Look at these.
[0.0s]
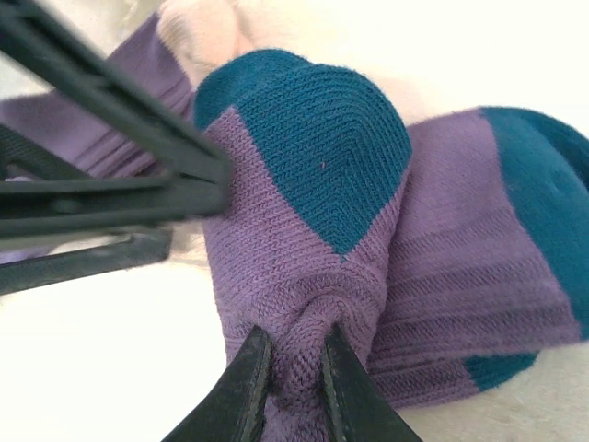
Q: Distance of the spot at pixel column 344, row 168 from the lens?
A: Around 90 millimeters
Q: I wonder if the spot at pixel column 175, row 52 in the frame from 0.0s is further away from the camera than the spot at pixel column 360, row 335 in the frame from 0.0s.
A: Yes
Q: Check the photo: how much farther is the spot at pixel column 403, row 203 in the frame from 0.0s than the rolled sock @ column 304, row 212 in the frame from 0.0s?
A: Around 23 millimeters
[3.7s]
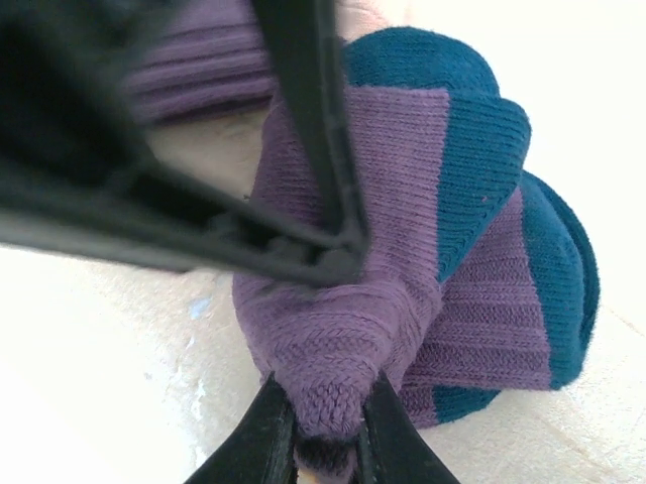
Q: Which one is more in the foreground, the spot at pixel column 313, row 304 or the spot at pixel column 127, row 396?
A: The spot at pixel column 313, row 304
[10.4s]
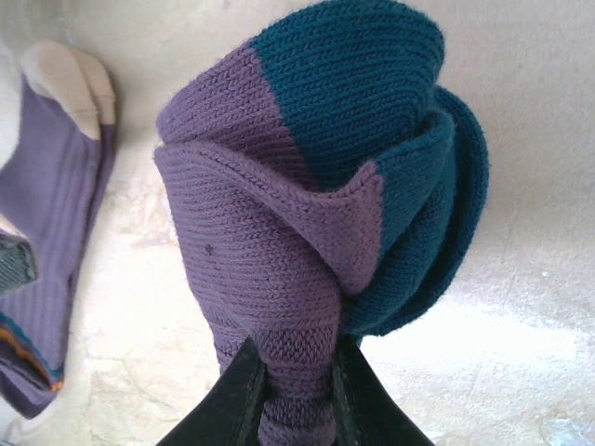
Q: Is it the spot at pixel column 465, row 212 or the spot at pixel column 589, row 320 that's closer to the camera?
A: The spot at pixel column 465, row 212
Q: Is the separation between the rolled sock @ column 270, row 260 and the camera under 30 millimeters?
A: No
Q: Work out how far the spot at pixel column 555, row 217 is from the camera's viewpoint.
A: Around 118 millimeters
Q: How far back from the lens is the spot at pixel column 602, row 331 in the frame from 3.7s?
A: Around 128 millimeters
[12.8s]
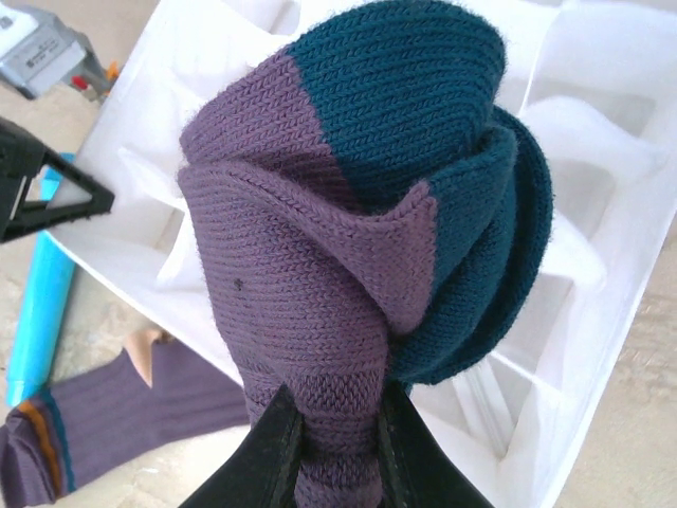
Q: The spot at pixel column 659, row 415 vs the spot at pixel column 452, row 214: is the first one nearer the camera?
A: No
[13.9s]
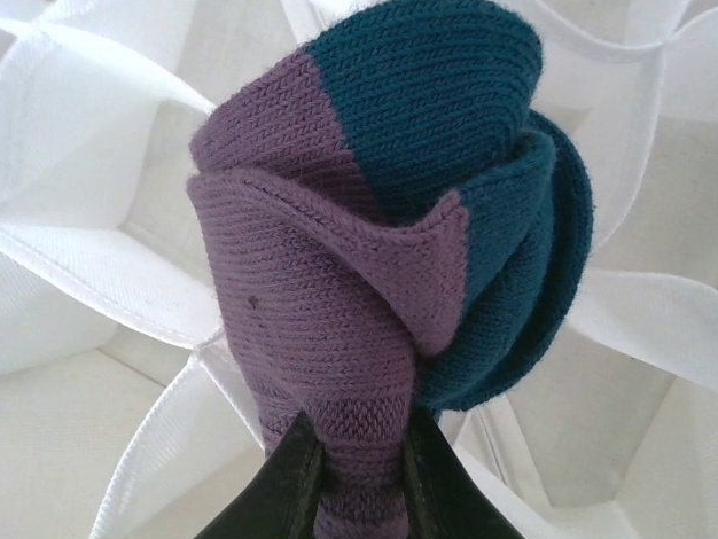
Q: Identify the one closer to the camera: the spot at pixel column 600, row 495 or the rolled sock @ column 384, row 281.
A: The rolled sock @ column 384, row 281
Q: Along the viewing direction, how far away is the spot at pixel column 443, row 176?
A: Around 69 millimeters
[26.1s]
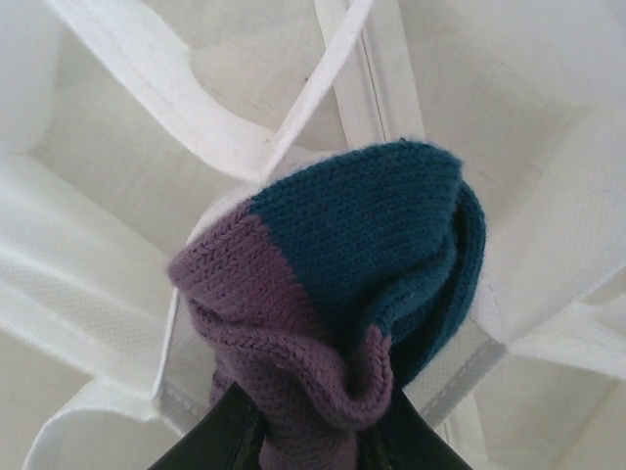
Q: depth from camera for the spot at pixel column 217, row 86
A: Around 135 millimeters
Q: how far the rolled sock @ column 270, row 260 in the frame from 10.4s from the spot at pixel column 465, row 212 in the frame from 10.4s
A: Around 50 millimeters
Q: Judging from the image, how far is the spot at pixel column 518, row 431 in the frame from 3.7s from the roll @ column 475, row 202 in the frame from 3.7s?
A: Around 73 millimeters
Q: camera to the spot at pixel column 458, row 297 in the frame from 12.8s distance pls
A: Around 79 millimeters
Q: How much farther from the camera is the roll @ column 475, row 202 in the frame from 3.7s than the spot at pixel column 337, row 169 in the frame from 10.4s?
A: 22 millimeters
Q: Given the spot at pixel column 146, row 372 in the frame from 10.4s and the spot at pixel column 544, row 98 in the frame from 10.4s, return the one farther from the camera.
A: The spot at pixel column 146, row 372 in the frame from 10.4s
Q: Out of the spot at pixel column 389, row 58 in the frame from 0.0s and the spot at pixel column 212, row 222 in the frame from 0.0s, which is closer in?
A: The spot at pixel column 212, row 222 in the frame from 0.0s
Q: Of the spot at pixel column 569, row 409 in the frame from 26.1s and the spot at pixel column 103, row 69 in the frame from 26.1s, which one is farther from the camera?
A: The spot at pixel column 569, row 409 in the frame from 26.1s
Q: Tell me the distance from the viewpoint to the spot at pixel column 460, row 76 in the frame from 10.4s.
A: Around 122 millimeters
